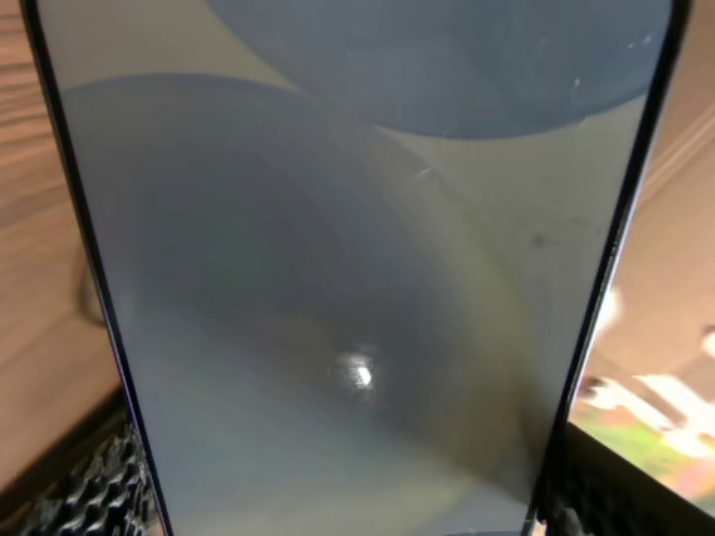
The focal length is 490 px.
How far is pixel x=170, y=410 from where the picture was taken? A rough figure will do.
3 inches.
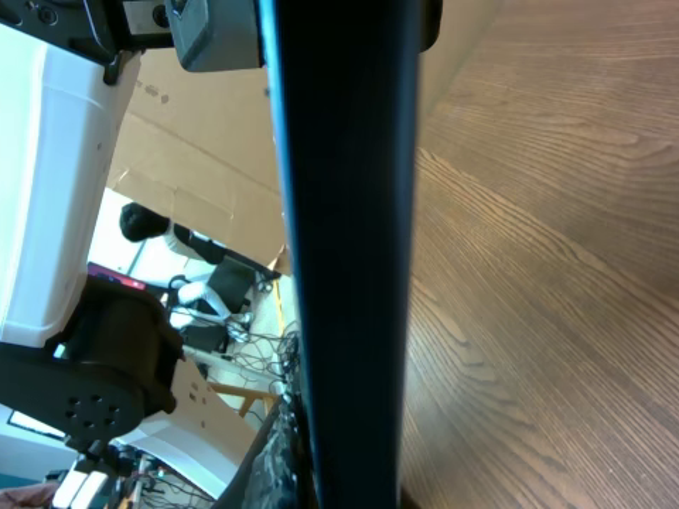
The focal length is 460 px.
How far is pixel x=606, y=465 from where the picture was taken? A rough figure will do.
15 inches.
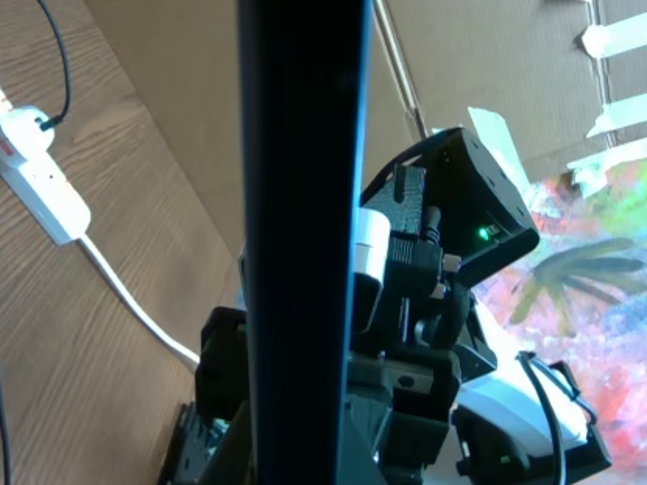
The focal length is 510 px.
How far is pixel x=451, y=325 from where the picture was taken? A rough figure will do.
11 inches.
